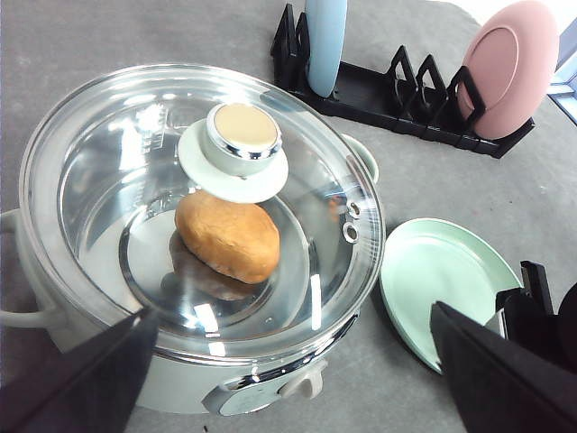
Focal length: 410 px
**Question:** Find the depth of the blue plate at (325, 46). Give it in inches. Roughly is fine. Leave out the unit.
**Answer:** 19

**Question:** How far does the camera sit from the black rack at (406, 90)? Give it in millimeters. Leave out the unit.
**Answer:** 656

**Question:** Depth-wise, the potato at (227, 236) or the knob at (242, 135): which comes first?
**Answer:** knob

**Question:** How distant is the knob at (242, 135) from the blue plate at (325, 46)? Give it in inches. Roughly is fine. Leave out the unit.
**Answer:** 12

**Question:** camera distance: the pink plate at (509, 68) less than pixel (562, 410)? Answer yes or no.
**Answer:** No.

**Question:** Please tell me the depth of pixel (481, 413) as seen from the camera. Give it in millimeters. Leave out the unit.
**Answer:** 98

